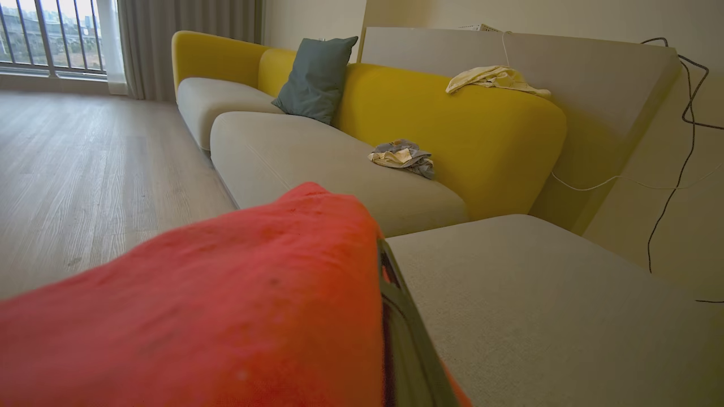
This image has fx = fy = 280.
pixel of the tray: not in view
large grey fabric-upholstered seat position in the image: <537, 293>
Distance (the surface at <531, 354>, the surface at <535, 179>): 0.706 metres
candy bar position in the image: no candy bar in this image
